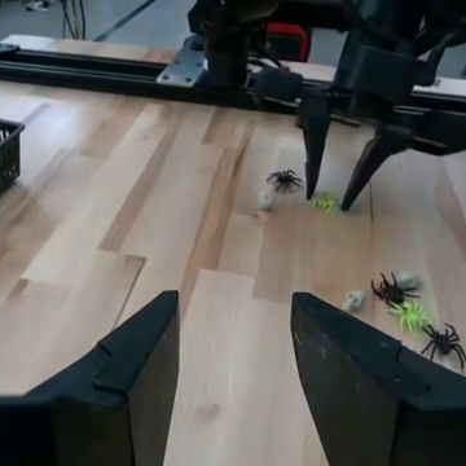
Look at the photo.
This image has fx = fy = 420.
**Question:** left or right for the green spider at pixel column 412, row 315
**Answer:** Should be right.

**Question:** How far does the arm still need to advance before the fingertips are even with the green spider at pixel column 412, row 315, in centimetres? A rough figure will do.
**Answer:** 16 centimetres from the fingertips.

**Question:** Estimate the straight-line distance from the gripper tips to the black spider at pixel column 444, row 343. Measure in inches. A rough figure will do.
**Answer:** Estimated at 9 inches.

